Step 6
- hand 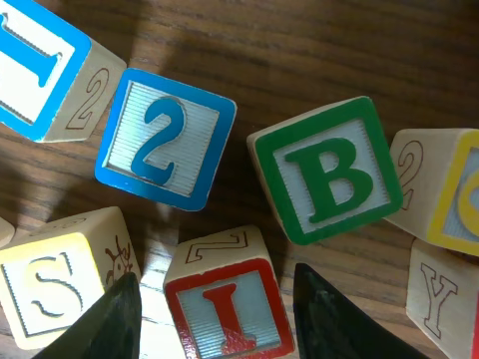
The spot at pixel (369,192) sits 8.4 cm from the camera.
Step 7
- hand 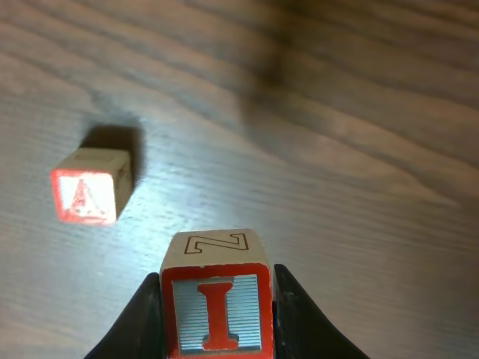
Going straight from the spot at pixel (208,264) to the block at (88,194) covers 9.1 cm.
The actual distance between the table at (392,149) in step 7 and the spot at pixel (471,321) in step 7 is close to 14.3 cm.
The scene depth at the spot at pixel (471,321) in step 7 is 23.0 cm.
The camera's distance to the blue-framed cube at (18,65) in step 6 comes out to 7.5 cm.
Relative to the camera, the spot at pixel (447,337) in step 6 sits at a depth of 10.1 cm.
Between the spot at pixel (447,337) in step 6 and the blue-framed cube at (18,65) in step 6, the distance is 14.0 cm.
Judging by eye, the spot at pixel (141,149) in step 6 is 7.9 cm from the camera.
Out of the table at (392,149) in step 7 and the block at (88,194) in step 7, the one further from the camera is the table.
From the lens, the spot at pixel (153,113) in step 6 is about 7.8 cm away.
